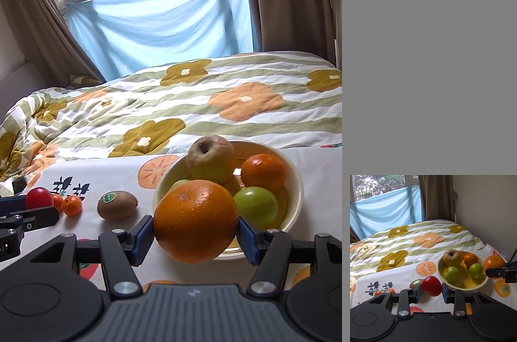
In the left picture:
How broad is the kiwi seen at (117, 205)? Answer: approx. 4.7 centimetres
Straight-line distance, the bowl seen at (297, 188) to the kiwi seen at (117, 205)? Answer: approx. 25.3 centimetres
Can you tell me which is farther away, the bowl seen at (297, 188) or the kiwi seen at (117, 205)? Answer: the kiwi
